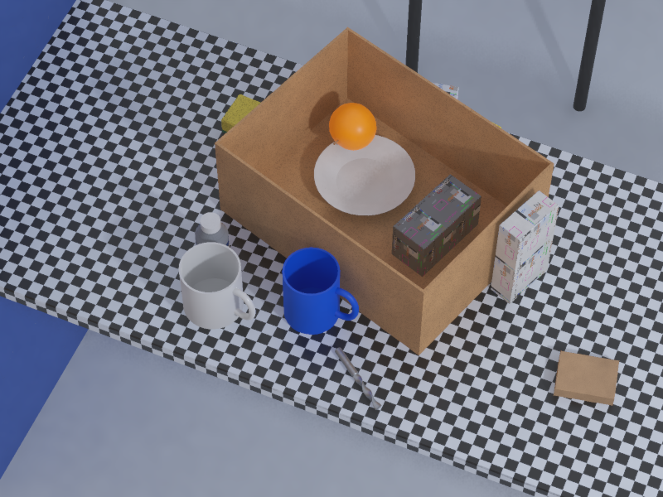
Question: is the plate thinner than 0.1 m across
Answer: no

Question: How much distance separates the camera from the box at <586, 378>? A rough figure will do.
Answer: 2.6 m

Question: please estimate depth for the plate
A rough figure will do.
Answer: 2.8 m

